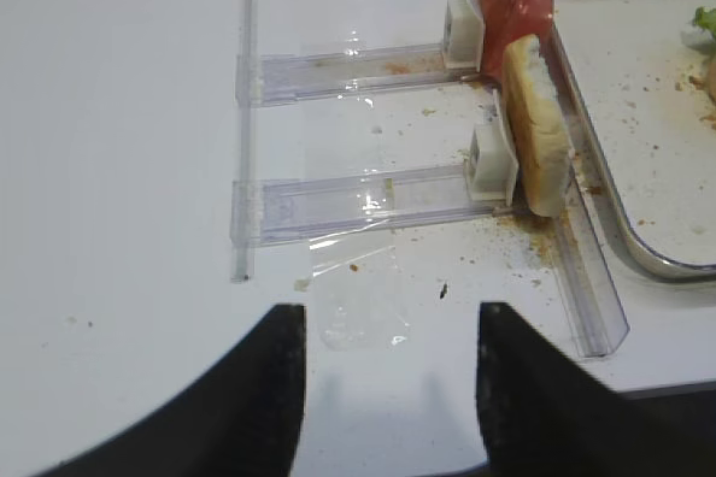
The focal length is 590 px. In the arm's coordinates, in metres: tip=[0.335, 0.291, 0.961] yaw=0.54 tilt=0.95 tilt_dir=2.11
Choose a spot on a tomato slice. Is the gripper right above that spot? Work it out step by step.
Tomato slice: at (520, 0)
Going straight down, the gripper lands at: (390, 473)
Gap right in the picture ≈ 0.076 m
Gap up in the picture ≈ 0.233 m
Picture right, in the arm's axes = (cos(yaw), sin(yaw)) = (cos(0.54), sin(0.54)) = (0.858, 0.514)
Picture up, in the arm's axes = (-sin(yaw), cos(yaw)) = (-0.514, 0.858)
Move = gap right * picture right + gap up * picture up = 0.076 * (0.858, 0.514) + 0.233 * (-0.514, 0.858) = (-0.055, 0.239) m
Goal = tip + move = (0.335, 0.291) + (-0.055, 0.239) = (0.280, 0.530) m
Length of the move = sqrt((-0.055)^2 + 0.239^2) = 0.245 m
Lined up (within 0.02 m)? 0.245 >= 0.02, so no
